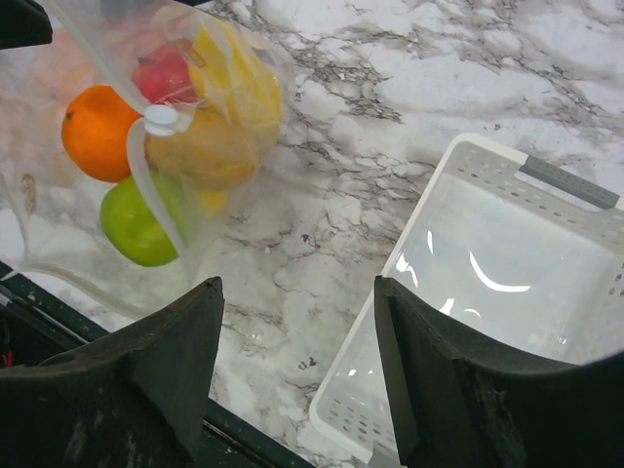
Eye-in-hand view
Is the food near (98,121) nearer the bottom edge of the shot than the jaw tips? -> no
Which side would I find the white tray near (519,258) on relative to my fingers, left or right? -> right
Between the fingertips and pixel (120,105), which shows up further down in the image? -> the fingertips
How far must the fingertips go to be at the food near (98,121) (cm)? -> about 16.3 cm
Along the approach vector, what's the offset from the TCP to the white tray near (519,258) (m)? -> about 0.156 m
